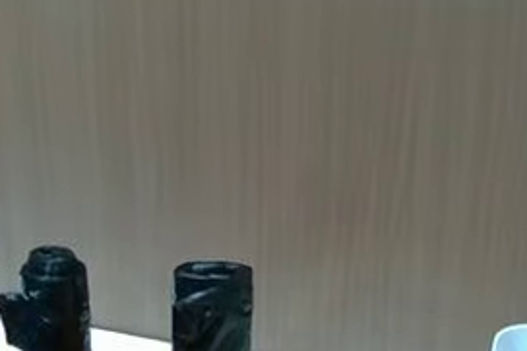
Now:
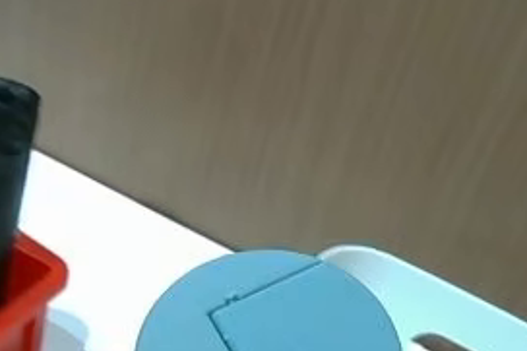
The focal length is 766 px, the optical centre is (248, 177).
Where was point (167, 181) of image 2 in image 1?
[305, 335]
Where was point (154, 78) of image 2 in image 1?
[276, 249]
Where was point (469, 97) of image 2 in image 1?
out of view
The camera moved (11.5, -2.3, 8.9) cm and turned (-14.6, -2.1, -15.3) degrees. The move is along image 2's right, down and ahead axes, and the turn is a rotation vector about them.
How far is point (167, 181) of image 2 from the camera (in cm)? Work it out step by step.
In image 1: (305, 335)
Lens distortion: small
Corrected for the turn = (305, 335) rotated by (14.6, 2.1, 15.3) degrees = (314, 153)
Parallax in x = 314 - 167 = 147 px
Pixels from centre = 314 - 248 = 66 px
Depth = (focal length * move right - pixels from centre * move ahead) / parallax = (766 * 11.5 - 66 * 8.9) / 147 = (8809 - 587.4) / 147 = 8221.6 / 147 = 55.9 cm
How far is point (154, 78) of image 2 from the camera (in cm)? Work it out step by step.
In image 1: (276, 249)
Lens distortion: small
Corrected for the turn = (276, 249) rotated by (14.6, 2.1, 15.3) degrees = (310, 64)
Parallax in x = 310 - 154 = 156 px
Pixels from centre = 310 - 248 = 62 px
Depth = (focal length * move right - pixels from centre * move ahead) / parallax = (766 * 11.5 - 62 * 8.9) / 156 = (8809 - 551.8) / 156 = 8257.2 / 156 = 52.9 cm
